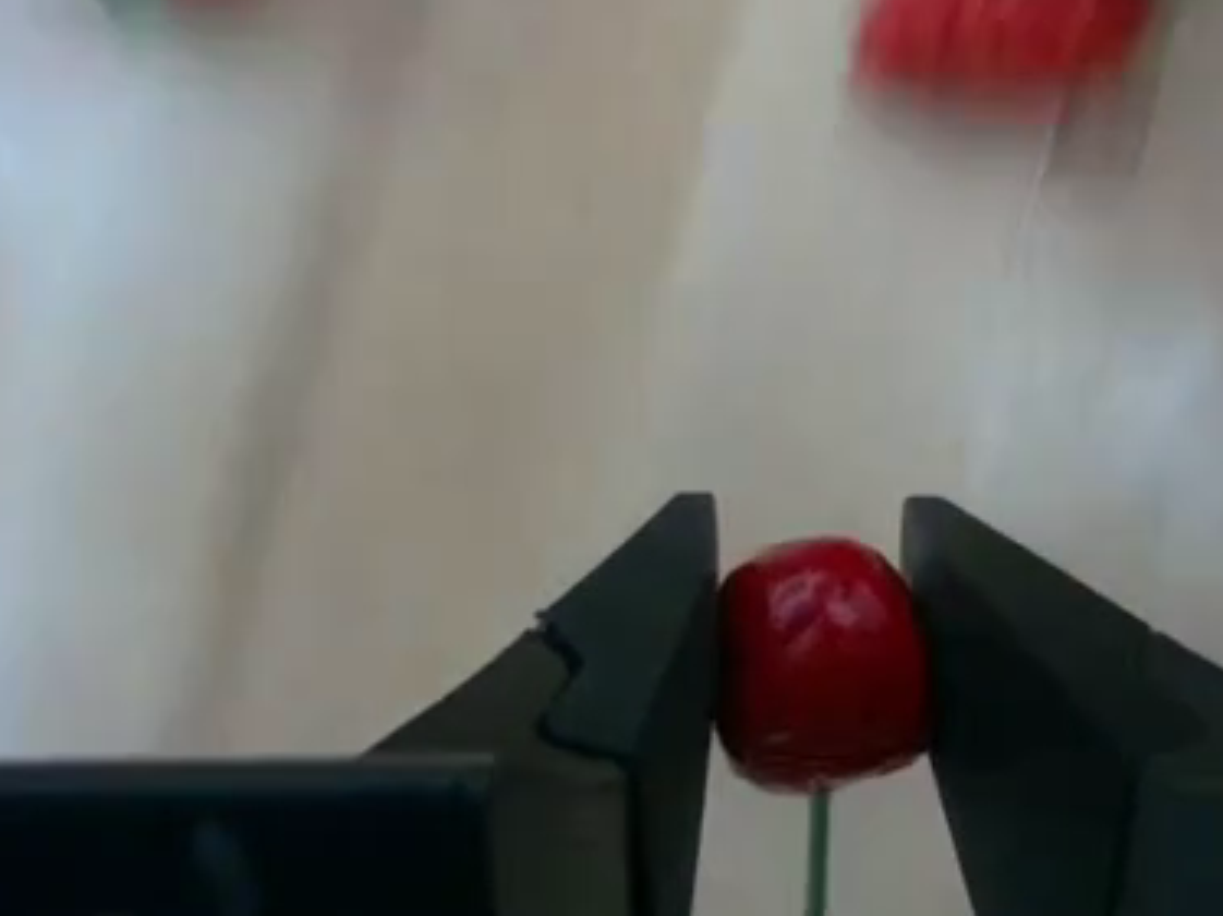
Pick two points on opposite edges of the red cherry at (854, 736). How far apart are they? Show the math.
Actual size ≈ 1.7 cm
Endpoints: (721, 736), (927, 736)
Apparent size = 927 - 721 = 206 px
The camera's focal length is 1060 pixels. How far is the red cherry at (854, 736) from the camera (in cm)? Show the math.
Distance = focal length · actual size / apparent size = 1060 · 1.7 / 206 = 8.7 cm
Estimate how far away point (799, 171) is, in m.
0.142
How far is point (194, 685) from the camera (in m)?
0.145
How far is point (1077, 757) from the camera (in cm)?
6.6
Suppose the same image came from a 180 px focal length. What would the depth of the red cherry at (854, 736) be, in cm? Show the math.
Distance = focal length · actual size / apparent size = 180 · 1.7 / 206 = 1.5 cm
